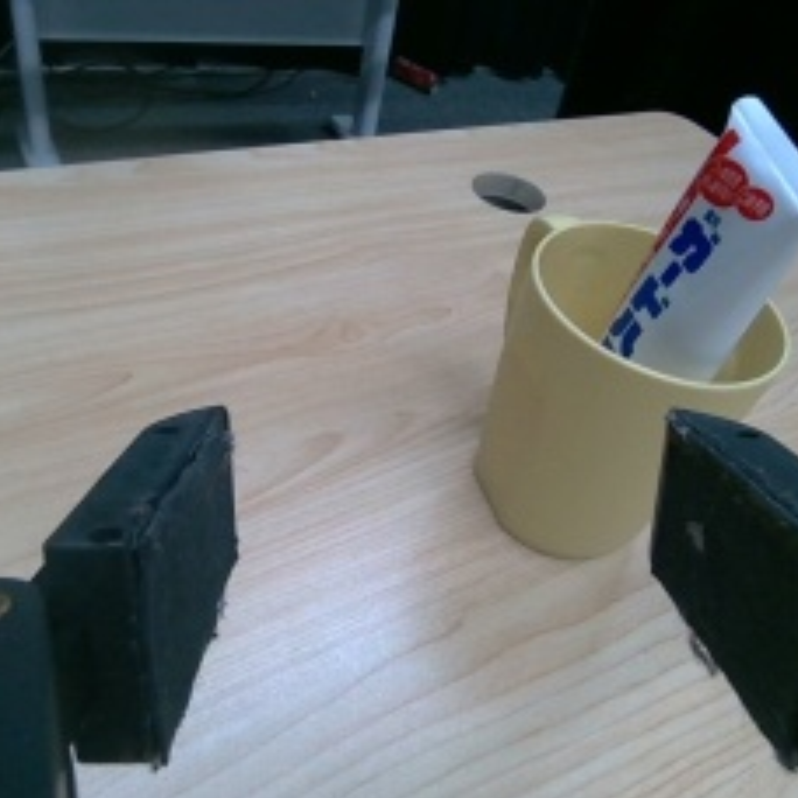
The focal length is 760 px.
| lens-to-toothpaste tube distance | 21 cm |
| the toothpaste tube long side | 7 cm |
